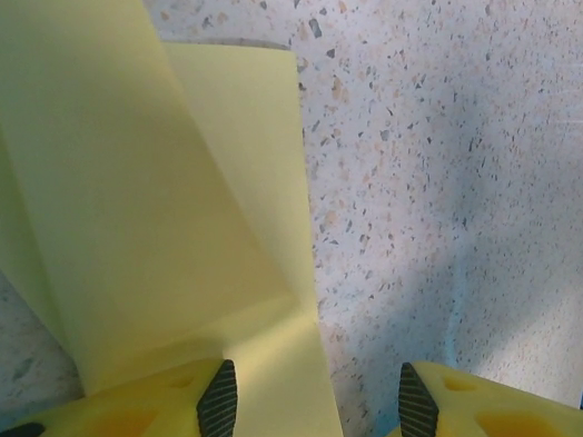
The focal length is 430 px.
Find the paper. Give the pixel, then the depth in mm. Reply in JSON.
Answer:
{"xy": [122, 178], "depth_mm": 74}

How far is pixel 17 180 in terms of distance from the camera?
66 mm

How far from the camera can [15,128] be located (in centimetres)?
6.4

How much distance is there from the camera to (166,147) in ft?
0.257

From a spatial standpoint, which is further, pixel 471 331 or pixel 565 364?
pixel 565 364

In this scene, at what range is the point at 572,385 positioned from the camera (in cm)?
43.5

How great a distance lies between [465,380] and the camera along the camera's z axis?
0.076 metres

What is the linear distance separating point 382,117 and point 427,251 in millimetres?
59

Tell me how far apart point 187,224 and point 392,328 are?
0.310 feet

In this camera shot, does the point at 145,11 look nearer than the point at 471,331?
Yes

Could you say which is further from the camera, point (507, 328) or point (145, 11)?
point (507, 328)

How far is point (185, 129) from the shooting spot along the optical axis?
0.081 meters

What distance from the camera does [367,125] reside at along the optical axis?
0.123m

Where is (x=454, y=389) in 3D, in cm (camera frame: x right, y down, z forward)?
(2.8, 3.0, 7.3)

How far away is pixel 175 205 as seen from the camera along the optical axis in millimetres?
82

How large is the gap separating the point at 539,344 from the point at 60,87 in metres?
0.340

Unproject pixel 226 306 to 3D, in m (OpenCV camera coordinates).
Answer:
(-0.014, 0.019, 0.094)

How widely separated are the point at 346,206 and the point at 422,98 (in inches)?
1.96
